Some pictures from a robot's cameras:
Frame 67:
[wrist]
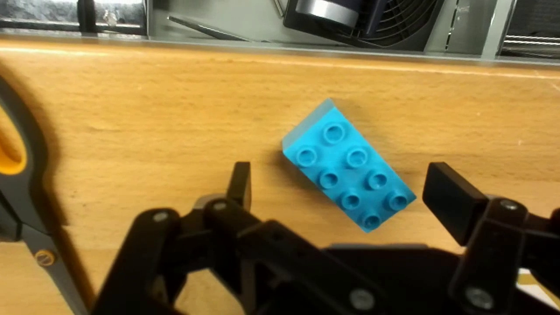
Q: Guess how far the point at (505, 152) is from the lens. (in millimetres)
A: roughly 204 millimeters
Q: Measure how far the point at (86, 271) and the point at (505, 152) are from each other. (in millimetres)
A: roughly 297 millimeters
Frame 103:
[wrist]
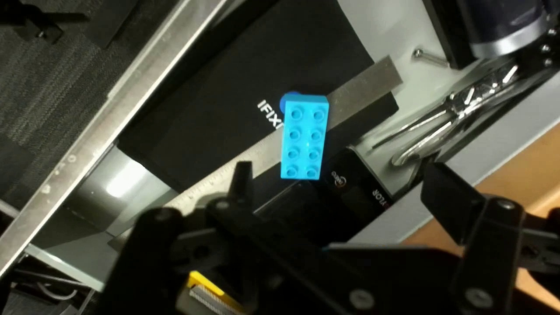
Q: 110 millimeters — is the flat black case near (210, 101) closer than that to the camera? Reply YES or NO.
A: NO
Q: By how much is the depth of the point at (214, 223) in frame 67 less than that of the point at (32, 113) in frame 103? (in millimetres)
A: 1091 millimeters
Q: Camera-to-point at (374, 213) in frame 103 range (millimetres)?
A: roughly 288 millimeters
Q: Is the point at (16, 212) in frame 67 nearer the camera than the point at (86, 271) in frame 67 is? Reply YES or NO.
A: YES
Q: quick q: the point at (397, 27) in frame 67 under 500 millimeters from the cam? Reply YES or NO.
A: YES
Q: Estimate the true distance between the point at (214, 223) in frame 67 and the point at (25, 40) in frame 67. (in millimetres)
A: roughly 169 millimeters
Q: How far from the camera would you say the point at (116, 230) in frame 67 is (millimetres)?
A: roughly 222 millimeters
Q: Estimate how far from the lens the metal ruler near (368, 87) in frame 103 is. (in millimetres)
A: roughly 233 millimeters
